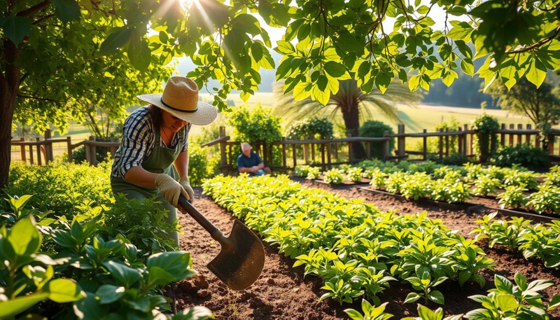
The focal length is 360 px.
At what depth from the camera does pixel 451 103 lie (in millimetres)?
73062

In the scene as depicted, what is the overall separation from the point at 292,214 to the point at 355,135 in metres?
10.9

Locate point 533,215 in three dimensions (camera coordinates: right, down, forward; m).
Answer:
(3.12, 0.68, 4.44)

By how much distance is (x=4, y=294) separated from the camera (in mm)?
795

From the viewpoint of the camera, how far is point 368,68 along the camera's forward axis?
207cm

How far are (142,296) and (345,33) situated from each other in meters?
1.47

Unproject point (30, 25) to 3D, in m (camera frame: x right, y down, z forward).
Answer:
(-0.99, -0.53, 1.43)

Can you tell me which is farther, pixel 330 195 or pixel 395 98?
pixel 395 98

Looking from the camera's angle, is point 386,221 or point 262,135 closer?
point 386,221

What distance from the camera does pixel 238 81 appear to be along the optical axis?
8.36 ft

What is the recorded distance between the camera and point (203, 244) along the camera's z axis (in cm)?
426

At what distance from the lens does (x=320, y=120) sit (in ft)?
42.8

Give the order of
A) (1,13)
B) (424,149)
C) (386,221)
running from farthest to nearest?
(424,149) → (386,221) → (1,13)

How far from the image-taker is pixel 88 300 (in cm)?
77

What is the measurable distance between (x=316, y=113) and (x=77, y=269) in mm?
17515

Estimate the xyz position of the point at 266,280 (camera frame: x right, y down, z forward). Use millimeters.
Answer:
(-114, 1025, 3072)

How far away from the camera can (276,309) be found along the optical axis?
2.58m

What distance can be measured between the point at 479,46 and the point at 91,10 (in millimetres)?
1773

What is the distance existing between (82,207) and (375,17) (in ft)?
6.92

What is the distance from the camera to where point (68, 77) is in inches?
162

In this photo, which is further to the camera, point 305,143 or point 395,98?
point 395,98

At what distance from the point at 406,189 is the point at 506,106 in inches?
958

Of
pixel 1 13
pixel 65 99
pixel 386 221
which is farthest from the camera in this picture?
pixel 65 99
